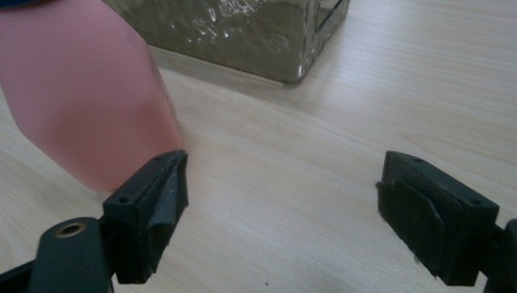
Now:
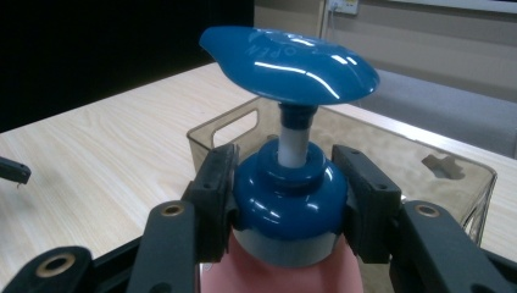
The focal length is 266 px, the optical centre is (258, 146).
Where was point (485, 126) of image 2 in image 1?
out of view
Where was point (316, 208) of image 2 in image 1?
moved
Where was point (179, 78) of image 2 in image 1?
out of view
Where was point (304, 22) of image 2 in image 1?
out of view
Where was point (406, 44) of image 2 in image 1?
out of view
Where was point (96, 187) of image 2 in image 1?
out of view
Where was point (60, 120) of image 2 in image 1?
out of view
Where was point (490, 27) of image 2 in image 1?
out of view
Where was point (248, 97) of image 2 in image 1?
out of view
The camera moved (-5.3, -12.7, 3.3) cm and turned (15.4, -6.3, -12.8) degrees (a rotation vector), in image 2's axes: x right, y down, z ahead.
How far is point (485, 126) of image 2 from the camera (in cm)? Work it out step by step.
Match in image 1: out of view, so can't triangulate
Depth by eye ~ 157.3 cm
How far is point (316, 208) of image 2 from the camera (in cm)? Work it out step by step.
Match in image 1: it moved, so can't triangulate
Depth by eye ~ 6.5 cm
